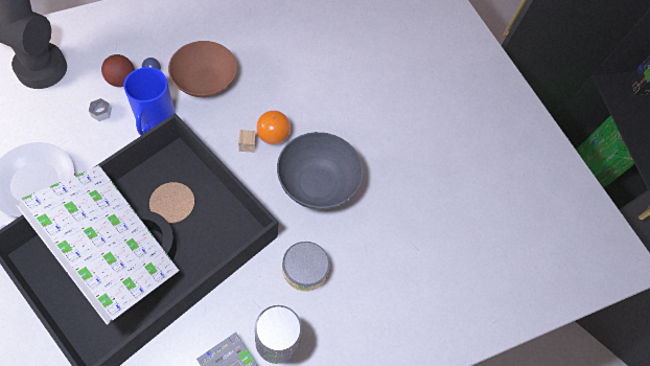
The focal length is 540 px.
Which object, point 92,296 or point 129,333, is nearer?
point 92,296

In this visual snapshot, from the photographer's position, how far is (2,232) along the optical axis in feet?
2.868

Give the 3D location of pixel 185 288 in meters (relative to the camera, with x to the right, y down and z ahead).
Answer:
(-0.248, 0.187, 0.936)

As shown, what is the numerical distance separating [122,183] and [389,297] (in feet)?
1.799

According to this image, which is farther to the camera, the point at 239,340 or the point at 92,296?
the point at 239,340

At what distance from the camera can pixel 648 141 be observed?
1.583 metres

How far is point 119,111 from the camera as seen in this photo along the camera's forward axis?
1093 mm

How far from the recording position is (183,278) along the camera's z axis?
943 millimetres

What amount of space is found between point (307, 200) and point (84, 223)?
1.343 feet

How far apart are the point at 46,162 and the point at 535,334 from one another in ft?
3.171

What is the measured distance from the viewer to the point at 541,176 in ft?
3.689

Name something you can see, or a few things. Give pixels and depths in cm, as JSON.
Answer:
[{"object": "mug", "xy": [148, 89], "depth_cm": 107.5}, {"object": "plate", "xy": [26, 174], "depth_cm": 100.2}]

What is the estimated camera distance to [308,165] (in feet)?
3.522

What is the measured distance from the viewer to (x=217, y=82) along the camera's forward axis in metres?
1.147

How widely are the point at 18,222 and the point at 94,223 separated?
16.9 cm

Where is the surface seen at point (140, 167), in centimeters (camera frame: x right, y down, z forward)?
(-36.3, -3.0, 103.5)

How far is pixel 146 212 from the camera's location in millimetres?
943
